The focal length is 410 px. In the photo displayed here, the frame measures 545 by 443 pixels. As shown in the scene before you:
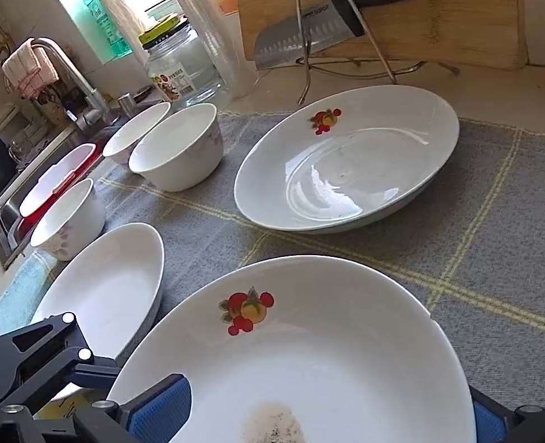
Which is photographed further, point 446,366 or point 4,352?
point 4,352

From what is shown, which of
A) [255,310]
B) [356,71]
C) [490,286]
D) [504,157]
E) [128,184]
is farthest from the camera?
[128,184]

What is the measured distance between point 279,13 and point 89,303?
0.372 meters

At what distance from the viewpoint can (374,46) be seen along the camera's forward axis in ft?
1.137

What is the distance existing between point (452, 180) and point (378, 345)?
18.3cm

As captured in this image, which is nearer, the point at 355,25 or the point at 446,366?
the point at 446,366

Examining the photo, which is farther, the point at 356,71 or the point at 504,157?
the point at 356,71

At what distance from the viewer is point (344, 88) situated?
46.1cm

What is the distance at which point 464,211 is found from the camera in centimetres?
25.4

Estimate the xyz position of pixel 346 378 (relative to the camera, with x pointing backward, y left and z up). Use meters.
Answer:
(-0.148, -0.027, -0.059)

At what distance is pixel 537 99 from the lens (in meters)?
0.306

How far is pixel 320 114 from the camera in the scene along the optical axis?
385 millimetres

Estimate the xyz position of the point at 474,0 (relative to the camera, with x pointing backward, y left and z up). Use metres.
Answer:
(-0.262, -0.146, 0.176)

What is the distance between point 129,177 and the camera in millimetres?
563

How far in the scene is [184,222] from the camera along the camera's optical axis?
1.322 ft

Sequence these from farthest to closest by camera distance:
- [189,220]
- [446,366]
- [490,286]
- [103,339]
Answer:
[189,220] → [103,339] → [490,286] → [446,366]

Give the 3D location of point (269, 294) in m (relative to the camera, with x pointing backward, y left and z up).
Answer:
(-0.179, 0.001, -0.031)

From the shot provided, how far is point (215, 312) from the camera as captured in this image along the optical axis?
18.7cm

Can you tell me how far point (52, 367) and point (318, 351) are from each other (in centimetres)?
14.6

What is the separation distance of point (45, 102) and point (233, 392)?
1.428 metres

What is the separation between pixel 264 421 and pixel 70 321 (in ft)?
0.442

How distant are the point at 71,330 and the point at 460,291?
22.5 cm

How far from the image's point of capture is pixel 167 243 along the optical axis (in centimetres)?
39.4
